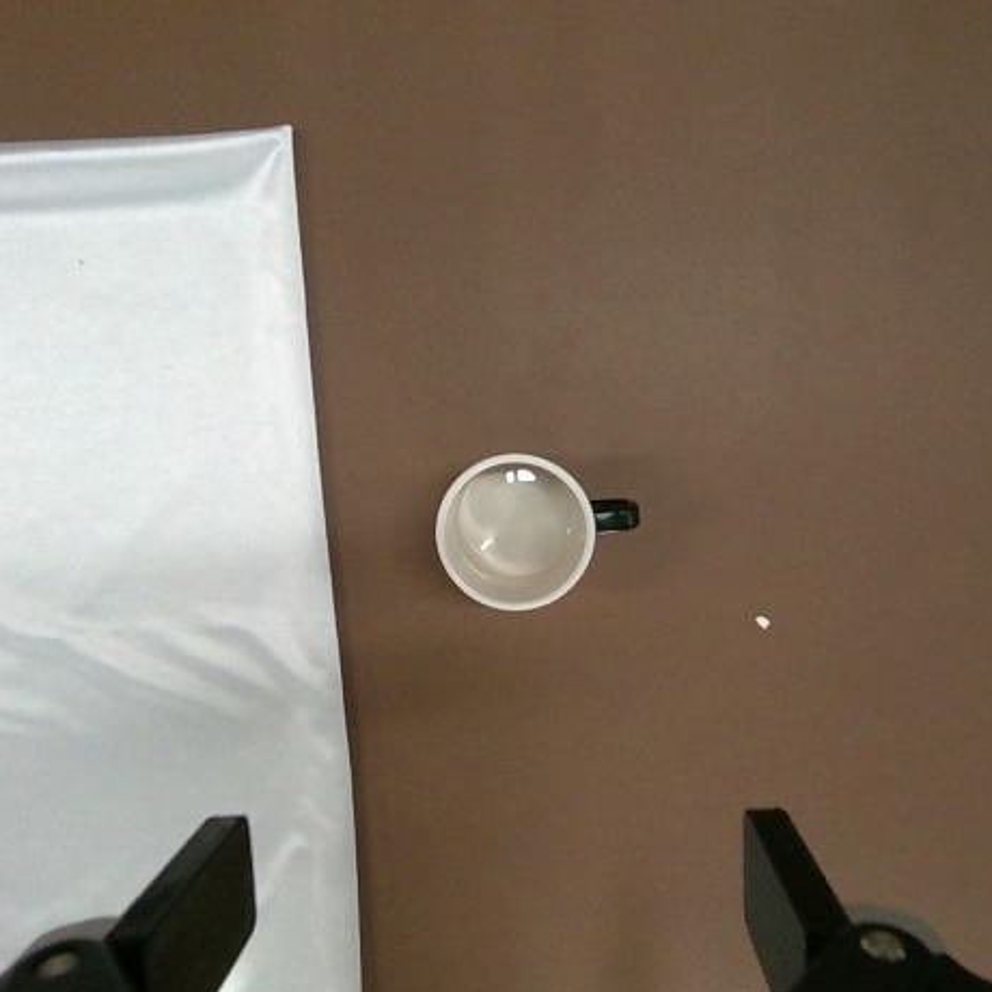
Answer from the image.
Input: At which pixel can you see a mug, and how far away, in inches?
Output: (518, 531), 22.8 inches
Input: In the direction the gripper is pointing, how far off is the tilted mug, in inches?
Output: tilted mug not visible
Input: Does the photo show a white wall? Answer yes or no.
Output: no
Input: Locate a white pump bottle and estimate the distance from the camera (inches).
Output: can't see any white pump bottle
